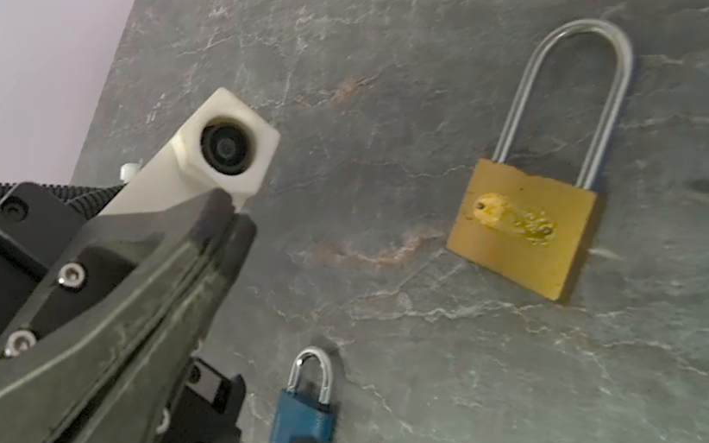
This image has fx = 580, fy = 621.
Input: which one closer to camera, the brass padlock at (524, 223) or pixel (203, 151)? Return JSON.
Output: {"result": "pixel (203, 151)"}
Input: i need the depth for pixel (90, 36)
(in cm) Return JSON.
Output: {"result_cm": 67.0}
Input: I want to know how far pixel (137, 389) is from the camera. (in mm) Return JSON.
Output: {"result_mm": 117}
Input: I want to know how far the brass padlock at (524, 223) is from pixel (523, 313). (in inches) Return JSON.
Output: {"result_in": 1.5}
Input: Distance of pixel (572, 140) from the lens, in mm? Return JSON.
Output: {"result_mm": 279}
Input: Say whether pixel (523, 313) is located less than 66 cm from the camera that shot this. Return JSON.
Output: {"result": true}
